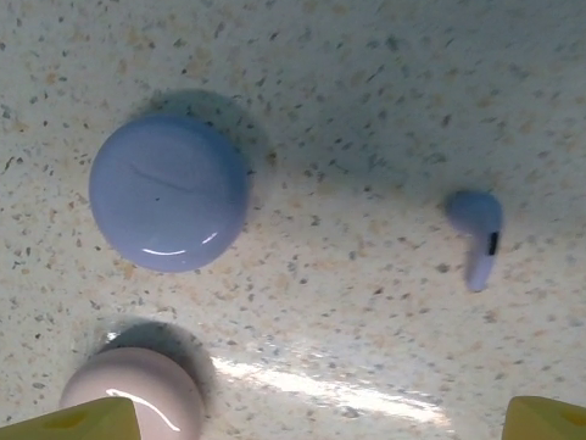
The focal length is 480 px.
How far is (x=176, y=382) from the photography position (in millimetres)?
160

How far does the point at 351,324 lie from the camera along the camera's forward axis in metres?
0.164

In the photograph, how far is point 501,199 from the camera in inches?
6.03

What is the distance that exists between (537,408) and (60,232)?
15.5cm

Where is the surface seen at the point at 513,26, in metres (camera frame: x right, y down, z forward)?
(0.068, -0.059, 0.145)

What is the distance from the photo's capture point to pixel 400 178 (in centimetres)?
15.5

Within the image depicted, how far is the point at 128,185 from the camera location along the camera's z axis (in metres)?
0.144

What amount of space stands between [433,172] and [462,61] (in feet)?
0.115

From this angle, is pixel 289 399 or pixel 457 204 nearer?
pixel 457 204

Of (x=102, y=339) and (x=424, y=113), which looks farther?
(x=102, y=339)

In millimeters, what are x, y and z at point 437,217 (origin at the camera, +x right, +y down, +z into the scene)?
(48, -1, 156)

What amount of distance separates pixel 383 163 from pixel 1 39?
0.427 ft

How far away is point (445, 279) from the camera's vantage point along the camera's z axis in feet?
0.520

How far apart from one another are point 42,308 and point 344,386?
11.2 centimetres

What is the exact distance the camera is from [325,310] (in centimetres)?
16.4

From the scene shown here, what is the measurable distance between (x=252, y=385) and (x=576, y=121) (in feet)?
0.460

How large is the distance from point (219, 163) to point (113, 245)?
0.042 m

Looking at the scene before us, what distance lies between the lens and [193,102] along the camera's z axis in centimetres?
15.8

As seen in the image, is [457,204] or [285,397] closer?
[457,204]

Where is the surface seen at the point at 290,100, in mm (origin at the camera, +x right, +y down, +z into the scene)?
(-1, -38, 155)

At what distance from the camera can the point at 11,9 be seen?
159 millimetres
